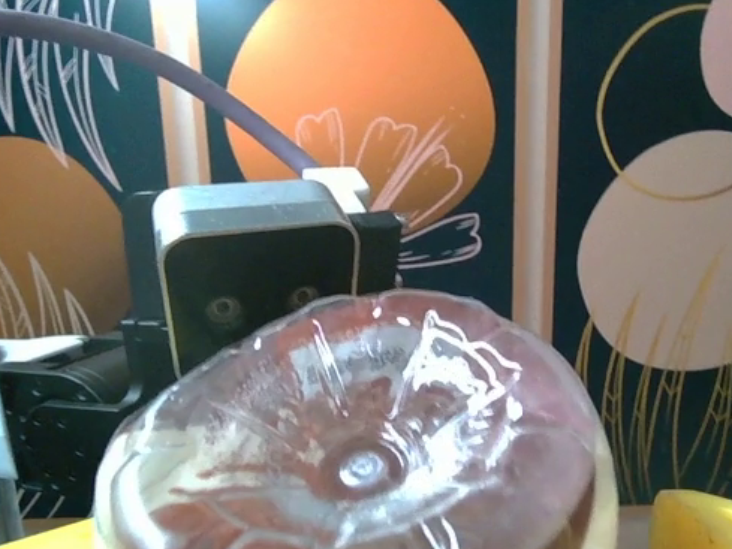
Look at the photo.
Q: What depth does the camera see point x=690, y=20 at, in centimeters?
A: Approximately 55.8 cm.
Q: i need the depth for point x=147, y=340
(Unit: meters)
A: Depth: 0.237 m.
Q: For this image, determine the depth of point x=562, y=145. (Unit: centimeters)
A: 58.4 cm from the camera.
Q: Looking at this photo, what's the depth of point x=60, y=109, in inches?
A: 24.1 in or so.
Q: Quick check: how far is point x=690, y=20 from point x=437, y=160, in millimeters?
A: That's roughly 276 mm.
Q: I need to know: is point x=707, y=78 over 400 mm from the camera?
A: yep
